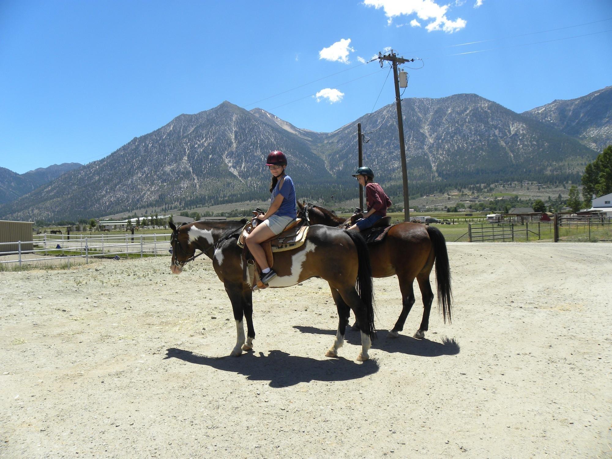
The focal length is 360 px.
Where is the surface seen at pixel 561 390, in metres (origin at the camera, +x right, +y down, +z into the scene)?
(2.82, 1.77, 4.00)

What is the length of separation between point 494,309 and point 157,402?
6846mm

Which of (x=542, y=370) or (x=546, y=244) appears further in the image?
(x=546, y=244)

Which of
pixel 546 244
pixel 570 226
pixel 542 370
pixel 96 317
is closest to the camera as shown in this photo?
pixel 542 370

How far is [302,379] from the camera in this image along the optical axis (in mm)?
4609

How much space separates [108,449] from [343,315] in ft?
11.2

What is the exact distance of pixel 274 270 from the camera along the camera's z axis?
5293mm

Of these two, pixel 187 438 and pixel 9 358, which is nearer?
pixel 187 438

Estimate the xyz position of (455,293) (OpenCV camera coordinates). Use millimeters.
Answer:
(4029, 1716, 9766)

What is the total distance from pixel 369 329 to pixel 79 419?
3.58m

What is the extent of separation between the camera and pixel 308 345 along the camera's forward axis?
19.7ft

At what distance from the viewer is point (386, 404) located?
152 inches

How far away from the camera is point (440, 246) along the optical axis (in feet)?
21.2

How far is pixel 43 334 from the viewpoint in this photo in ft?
20.7

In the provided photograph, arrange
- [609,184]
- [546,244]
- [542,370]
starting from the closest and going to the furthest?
[542,370] < [546,244] < [609,184]

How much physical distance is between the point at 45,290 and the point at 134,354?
634cm

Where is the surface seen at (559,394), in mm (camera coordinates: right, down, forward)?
(2730, 1778, 3910)

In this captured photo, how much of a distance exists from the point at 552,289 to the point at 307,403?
8244 mm

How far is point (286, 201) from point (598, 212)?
74.0 m

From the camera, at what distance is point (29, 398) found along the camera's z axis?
399 cm

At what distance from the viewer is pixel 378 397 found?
4.03 metres

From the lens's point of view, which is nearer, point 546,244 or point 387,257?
point 387,257

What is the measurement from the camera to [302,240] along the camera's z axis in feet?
17.1
